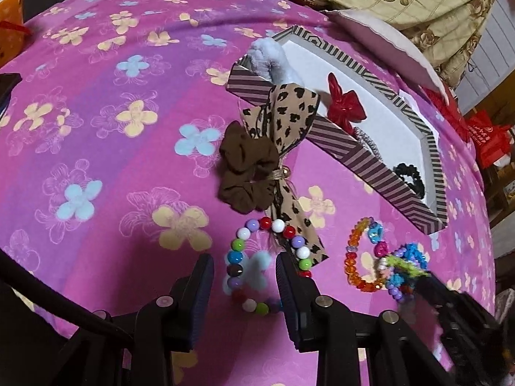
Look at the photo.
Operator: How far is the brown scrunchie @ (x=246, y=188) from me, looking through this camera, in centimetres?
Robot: 16.0 cm
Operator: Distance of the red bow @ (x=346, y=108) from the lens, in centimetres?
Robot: 25.1 cm
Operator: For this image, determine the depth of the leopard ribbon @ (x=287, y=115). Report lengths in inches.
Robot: 6.2 in
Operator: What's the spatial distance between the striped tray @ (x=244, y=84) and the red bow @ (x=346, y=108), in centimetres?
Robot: 13.7 cm
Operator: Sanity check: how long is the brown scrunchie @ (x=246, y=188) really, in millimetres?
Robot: 56 mm
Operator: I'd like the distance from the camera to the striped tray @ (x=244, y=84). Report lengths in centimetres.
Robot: 20.7 cm
